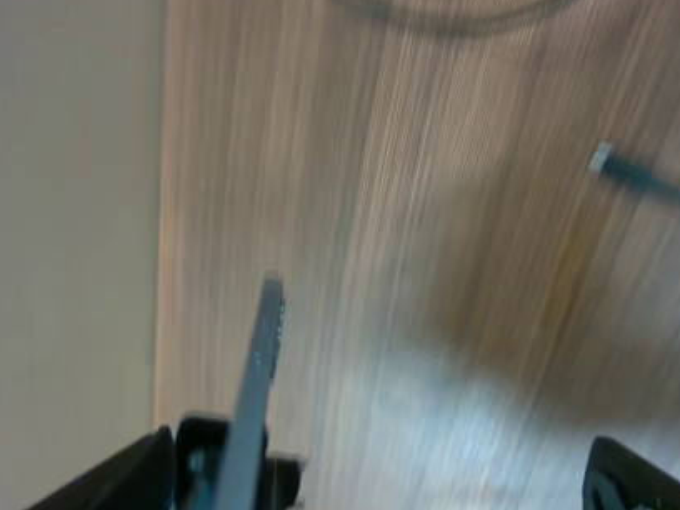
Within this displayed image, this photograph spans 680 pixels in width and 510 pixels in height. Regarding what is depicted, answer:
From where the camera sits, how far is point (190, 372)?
56.3 centimetres

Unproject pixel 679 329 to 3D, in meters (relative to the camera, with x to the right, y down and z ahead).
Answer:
(0.166, 0.036, 0.251)

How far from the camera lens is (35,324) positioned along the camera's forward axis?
1.613 ft

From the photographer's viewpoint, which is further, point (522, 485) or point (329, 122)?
point (329, 122)

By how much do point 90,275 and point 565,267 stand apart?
42.0 centimetres

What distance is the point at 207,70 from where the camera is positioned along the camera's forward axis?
45.1cm

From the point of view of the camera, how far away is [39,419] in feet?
1.731

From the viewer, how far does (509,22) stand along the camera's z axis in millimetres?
278

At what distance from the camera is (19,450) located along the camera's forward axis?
20.59 inches

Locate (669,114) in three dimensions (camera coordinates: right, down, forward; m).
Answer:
(0.151, -0.065, 0.237)

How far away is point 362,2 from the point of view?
33.7cm

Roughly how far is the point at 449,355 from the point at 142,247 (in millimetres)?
338

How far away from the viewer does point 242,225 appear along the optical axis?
45.9 centimetres

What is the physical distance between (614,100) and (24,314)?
1.567ft

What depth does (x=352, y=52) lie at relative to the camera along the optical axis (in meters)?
0.350

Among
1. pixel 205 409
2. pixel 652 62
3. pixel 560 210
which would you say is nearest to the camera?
pixel 652 62

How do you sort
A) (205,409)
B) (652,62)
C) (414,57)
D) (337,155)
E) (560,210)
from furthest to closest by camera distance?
1. (205,409)
2. (337,155)
3. (414,57)
4. (560,210)
5. (652,62)

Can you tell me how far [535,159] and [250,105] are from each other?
23.1cm

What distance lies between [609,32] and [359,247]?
200 millimetres

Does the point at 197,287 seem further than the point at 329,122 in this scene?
Yes

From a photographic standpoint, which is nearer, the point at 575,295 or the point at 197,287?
the point at 575,295

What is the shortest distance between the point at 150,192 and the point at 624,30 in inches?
16.72

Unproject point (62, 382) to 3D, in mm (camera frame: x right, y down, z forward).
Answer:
(-263, 122, 531)
